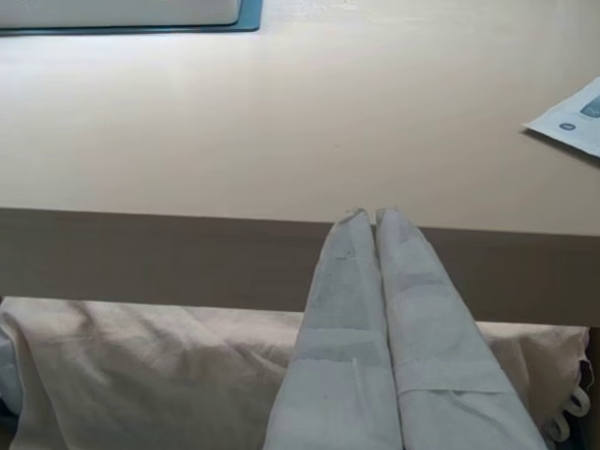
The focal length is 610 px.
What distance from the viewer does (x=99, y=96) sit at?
0.546 meters

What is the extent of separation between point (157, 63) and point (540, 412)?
0.571 m

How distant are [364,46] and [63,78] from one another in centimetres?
28.3

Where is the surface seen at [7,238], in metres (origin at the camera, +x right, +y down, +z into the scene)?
(-0.210, 0.010, 0.450)

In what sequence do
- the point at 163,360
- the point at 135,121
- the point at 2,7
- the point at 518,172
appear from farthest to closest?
the point at 163,360 → the point at 2,7 → the point at 135,121 → the point at 518,172

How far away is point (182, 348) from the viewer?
2.437 ft

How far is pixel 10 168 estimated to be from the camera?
0.466 meters

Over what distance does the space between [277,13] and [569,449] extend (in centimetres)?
62.7

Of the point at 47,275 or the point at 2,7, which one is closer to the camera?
the point at 47,275

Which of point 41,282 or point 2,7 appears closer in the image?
point 41,282

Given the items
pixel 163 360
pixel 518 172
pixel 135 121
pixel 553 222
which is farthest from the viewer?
pixel 163 360

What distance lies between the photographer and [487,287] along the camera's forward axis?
1.418ft

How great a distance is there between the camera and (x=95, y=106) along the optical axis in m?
0.535

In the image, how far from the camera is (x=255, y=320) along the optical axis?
74.2 centimetres

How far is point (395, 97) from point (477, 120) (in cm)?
7.4

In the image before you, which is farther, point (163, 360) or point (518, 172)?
point (163, 360)

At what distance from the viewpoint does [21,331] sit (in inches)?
29.52

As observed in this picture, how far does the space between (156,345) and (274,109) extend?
0.367 metres

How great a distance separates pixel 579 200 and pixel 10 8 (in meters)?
0.563

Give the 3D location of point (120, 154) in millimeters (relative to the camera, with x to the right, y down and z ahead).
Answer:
(-136, -53, 479)

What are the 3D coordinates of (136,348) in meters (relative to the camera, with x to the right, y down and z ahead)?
(-0.200, 0.152, 0.752)

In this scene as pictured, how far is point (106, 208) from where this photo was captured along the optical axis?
42.8cm

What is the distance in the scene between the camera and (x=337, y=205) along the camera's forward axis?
424 millimetres
